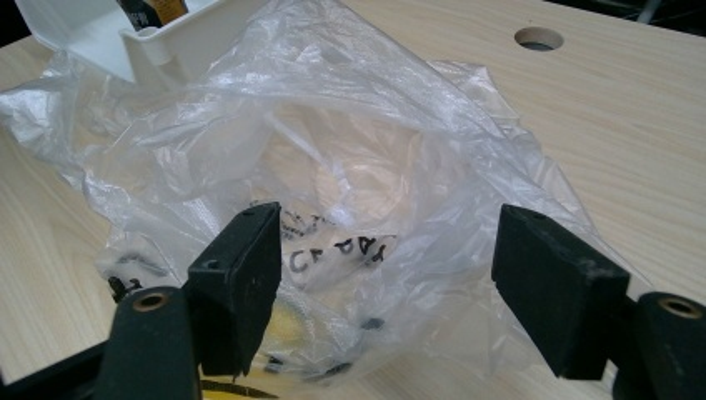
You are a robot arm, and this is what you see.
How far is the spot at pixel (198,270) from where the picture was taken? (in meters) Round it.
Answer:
Looks like 0.07 m.
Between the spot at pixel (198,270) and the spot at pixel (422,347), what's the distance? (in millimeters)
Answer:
I'd say 134 mm.
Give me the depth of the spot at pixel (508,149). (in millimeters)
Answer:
I'd estimate 190 mm.
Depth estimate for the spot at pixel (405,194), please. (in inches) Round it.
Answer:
Estimated at 10 in.
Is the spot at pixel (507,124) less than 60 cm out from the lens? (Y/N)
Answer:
Y.
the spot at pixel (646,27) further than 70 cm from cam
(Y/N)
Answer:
N.
